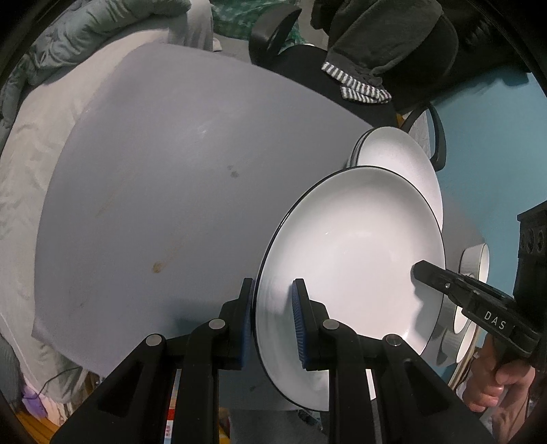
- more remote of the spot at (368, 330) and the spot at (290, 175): the spot at (290, 175)
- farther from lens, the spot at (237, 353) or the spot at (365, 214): the spot at (365, 214)
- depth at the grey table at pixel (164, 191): 14.8 cm
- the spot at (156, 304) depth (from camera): 14.3 cm
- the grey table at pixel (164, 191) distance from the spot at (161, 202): 0.9 cm
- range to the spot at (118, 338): 12.8 cm
